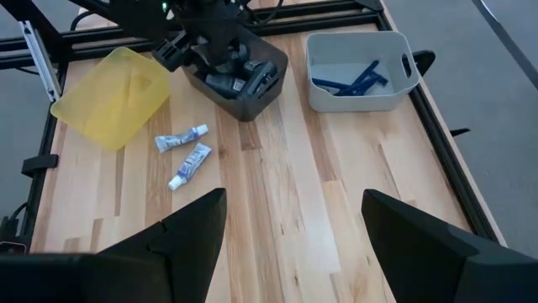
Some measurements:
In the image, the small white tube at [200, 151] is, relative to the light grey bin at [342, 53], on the left.
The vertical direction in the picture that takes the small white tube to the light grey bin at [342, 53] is up.
